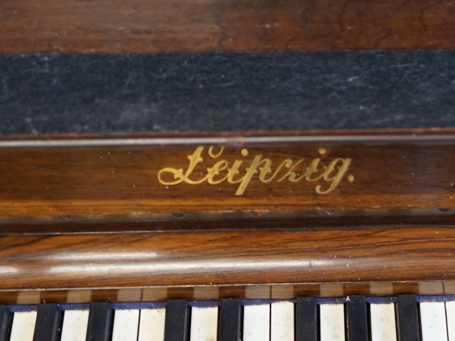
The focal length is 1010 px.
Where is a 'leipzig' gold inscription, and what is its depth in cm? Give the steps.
Location: (257, 170)
Edge pixels: (156, 172), (351, 174)
Size in the image = √((351 − 156)² + (174 − 172)²) = 195 px
Actual size ≈ 9.3 cm
Depth = focal length × actual size / size in the image = 1010 × 9.3 / 195 = 48.2 cm
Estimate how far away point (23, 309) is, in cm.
52.4
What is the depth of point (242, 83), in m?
0.454
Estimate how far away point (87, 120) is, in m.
0.445
